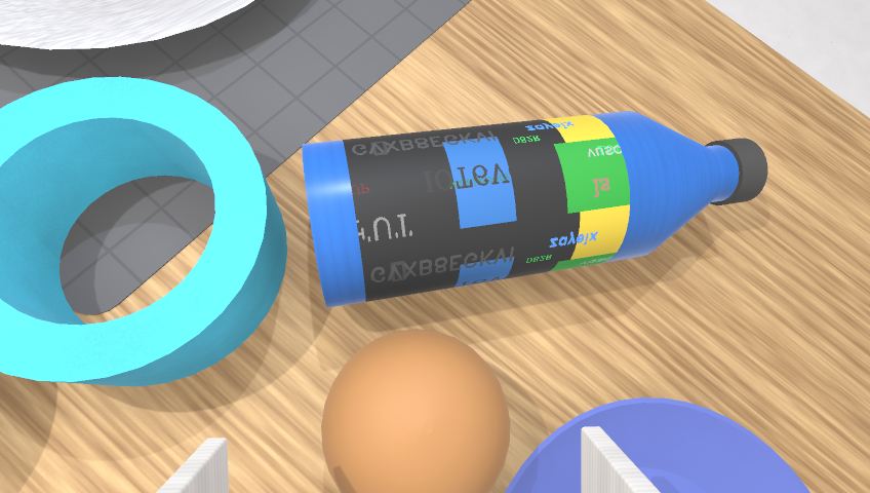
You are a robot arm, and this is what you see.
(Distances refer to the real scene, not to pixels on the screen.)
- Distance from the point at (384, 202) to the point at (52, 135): 0.124 m
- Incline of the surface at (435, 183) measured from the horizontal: 3°
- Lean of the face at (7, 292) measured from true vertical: 0°
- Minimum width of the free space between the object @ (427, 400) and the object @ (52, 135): 0.043 m
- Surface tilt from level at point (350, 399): 50°
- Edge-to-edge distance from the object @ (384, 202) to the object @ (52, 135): 0.015 m
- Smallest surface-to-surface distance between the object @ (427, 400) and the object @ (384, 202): 0.014 m
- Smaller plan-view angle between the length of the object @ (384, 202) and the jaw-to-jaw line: 10°
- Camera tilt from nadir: 19°
